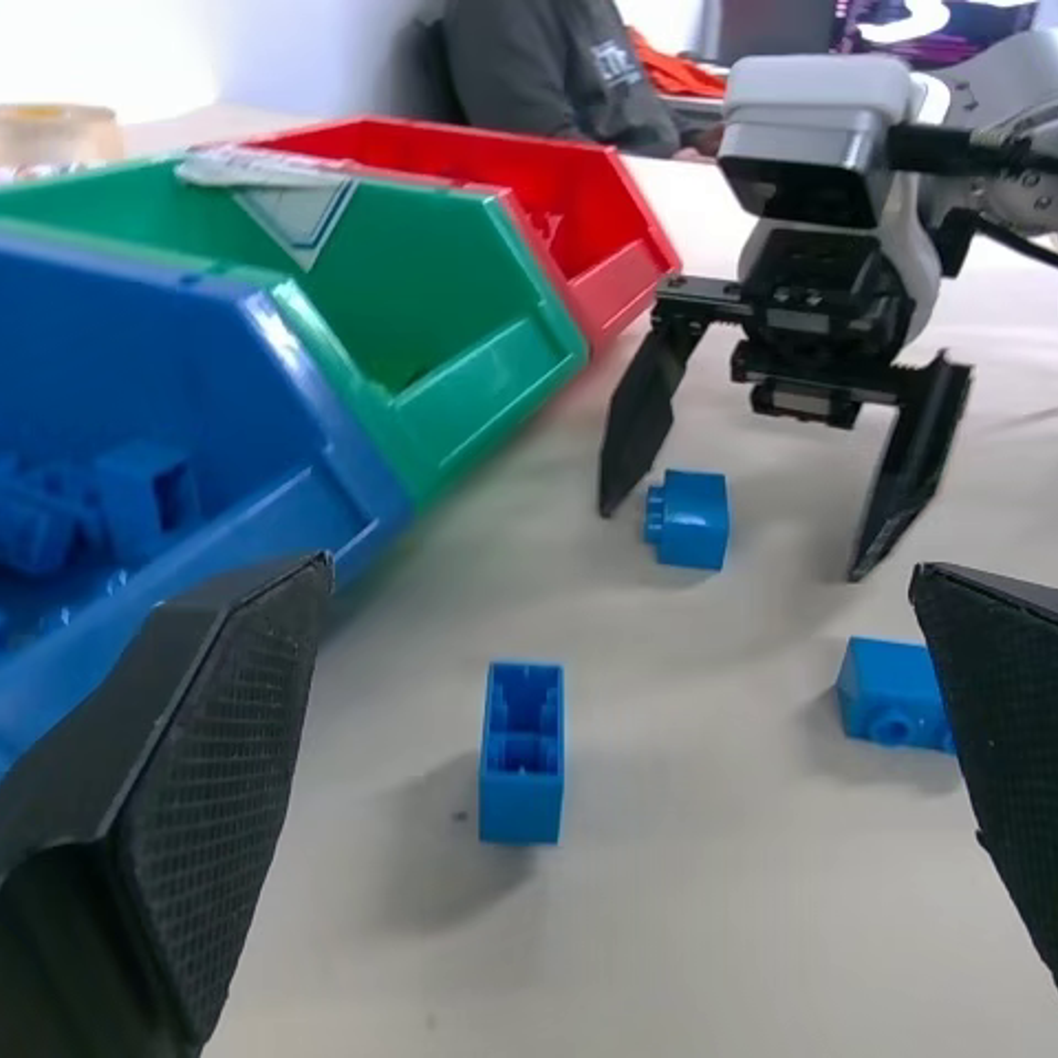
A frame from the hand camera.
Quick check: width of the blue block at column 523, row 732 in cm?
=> 1.6 centimeters
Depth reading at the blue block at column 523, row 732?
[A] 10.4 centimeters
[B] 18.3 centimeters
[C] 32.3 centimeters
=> [B]
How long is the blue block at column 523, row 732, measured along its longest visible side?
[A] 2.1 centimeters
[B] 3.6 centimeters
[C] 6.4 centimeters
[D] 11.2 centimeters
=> [B]
